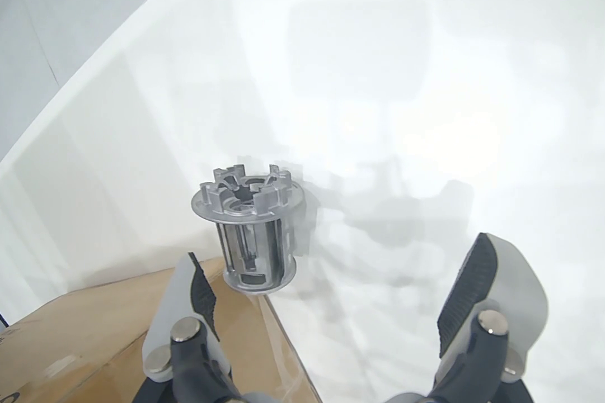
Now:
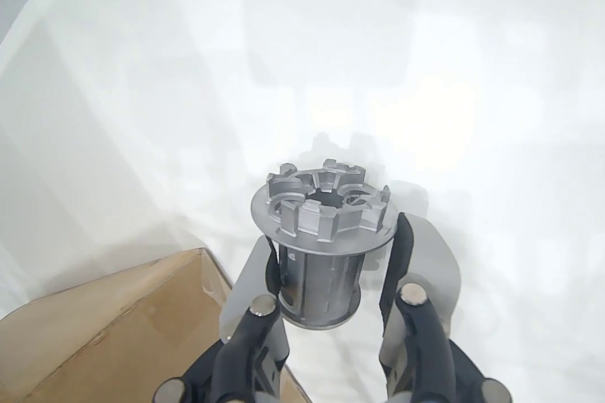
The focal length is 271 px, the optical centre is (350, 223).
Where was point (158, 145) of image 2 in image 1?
[215, 163]
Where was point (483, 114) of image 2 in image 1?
[491, 156]
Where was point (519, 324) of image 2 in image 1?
hidden
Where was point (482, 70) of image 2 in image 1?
[491, 121]
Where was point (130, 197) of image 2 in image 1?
[183, 205]
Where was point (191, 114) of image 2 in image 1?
[247, 141]
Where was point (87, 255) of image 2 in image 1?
[133, 253]
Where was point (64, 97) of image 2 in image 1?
[135, 117]
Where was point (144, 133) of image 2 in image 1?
[204, 153]
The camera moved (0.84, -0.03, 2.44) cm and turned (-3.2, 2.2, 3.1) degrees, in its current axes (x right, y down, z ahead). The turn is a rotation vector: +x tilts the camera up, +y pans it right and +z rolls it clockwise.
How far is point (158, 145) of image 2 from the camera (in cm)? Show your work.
In image 1: (215, 163)
Lens distortion: too large to triangulate
Depth ≈ 14.3 cm
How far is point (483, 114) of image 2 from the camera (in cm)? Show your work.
In image 1: (491, 156)
Lens distortion: small
Without the rotation = (491, 156) rotated by (3.2, -2.2, -3.1) degrees = (476, 134)
Parallax in y = 134 - 114 = 20 px
Pixels from centre = 134 - 223 = -89 px
Depth = (focal length * move down - pixels from centre * move ahead) / parallax = (271 * (-0.03) - (-89) * 2.44) / 20 = (-8.13 - (-217.16)) / 20 = 209.03 / 20 = 10.5 cm
